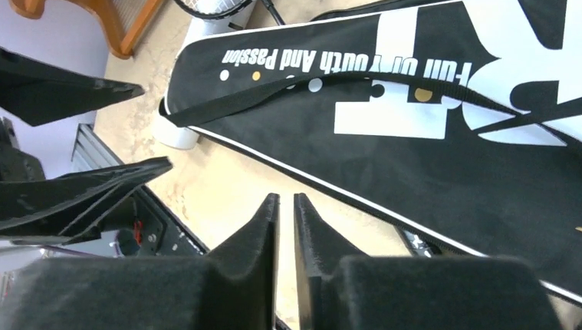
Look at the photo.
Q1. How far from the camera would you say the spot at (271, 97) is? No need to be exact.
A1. 297 mm

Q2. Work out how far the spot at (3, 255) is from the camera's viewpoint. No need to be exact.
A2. 783 mm

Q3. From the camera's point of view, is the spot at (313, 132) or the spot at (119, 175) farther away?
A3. The spot at (313, 132)

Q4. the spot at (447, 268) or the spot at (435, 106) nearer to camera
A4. The spot at (447, 268)

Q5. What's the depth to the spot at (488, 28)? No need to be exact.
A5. 221 mm

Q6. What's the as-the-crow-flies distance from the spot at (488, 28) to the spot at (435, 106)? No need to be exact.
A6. 60 mm

